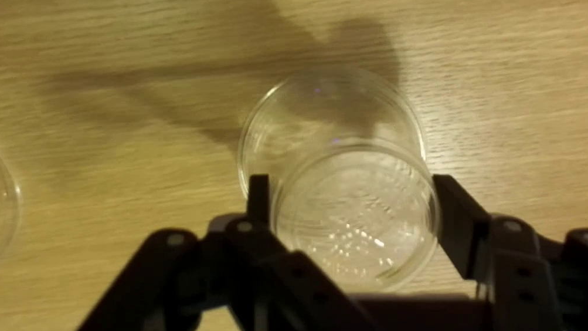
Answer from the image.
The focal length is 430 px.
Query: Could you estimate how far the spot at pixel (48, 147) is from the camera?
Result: Depth: 0.210 m.
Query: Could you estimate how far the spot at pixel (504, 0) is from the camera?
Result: Depth: 0.201 m.
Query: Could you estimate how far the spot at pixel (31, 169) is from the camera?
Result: Depth: 0.213 m.
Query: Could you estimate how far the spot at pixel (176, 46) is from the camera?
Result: Depth: 0.198 m.
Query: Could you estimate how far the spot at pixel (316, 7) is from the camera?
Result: Depth: 0.196 m.
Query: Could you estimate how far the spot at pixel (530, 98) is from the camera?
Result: Depth: 0.219 m.
